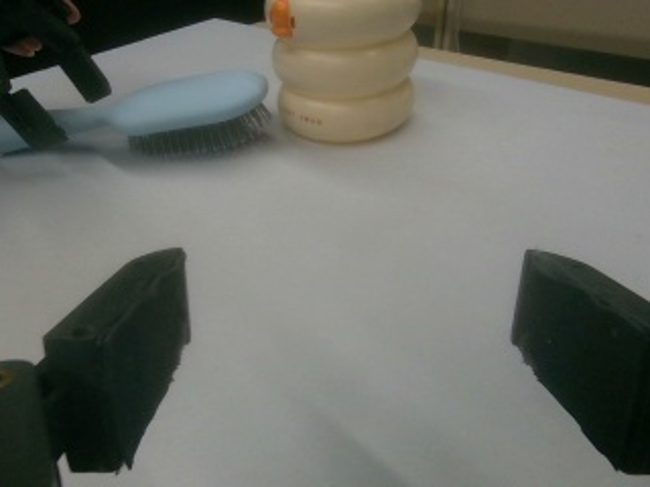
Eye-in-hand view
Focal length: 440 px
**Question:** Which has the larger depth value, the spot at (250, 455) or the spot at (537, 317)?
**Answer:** spot at (250, 455)

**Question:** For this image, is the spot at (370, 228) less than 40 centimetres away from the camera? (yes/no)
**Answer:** Yes

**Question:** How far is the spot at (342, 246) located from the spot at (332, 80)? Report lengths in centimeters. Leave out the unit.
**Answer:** 11.9

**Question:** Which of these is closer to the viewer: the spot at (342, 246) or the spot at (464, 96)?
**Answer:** spot at (342, 246)

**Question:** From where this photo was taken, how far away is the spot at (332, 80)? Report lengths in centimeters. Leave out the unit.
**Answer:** 28.5

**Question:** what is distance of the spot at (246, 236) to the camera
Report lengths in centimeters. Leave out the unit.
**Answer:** 24.4

